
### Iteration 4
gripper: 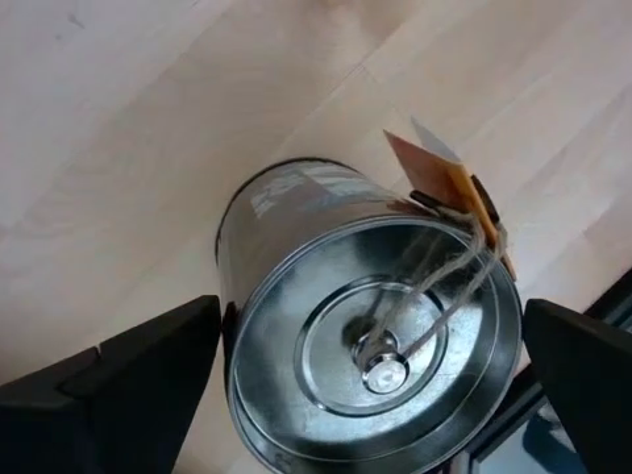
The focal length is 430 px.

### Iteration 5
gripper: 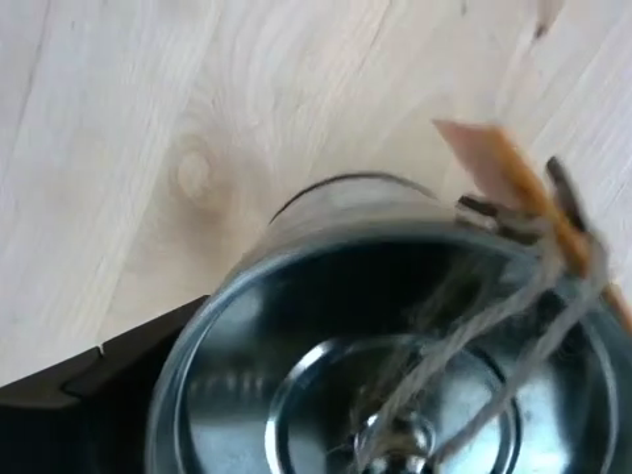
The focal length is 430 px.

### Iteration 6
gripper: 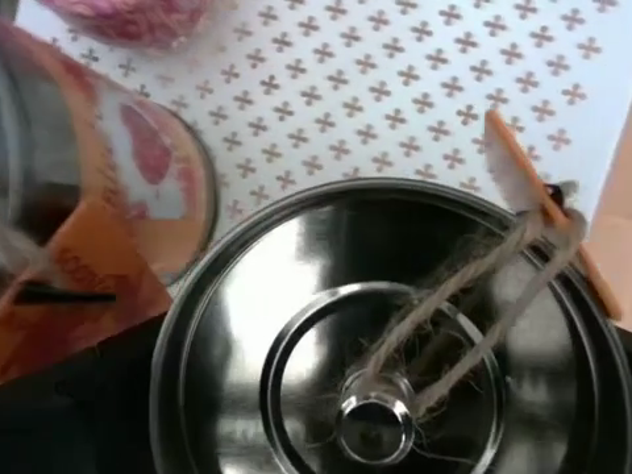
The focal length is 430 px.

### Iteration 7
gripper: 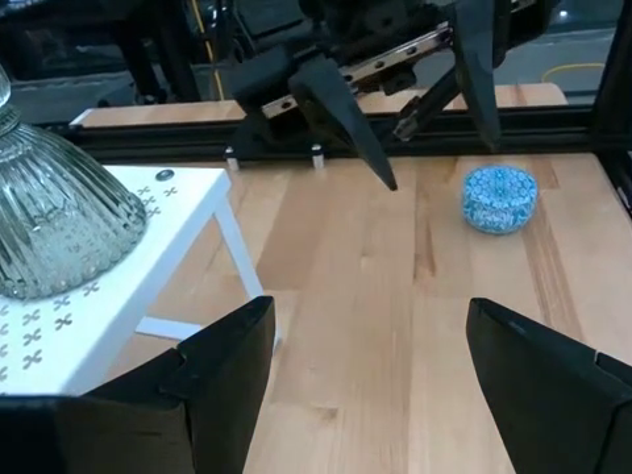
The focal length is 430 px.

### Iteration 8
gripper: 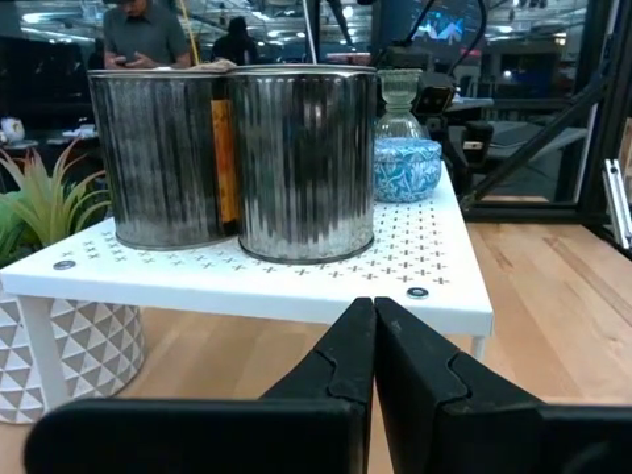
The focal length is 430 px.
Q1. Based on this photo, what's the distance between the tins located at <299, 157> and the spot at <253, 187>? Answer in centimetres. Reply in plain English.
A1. It's about 3.0 centimeters.

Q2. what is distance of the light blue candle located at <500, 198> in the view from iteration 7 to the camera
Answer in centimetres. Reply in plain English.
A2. About 35.8 centimeters from the camera.

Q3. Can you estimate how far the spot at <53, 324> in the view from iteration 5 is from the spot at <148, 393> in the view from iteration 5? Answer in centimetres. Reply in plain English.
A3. Estimated: 10.5 centimeters.

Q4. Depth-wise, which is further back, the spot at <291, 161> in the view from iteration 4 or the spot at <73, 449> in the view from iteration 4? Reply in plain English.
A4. The spot at <291, 161> in the view from iteration 4 is further away.

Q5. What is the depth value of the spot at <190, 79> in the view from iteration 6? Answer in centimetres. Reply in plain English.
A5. Roughly 16.3 centimeters.

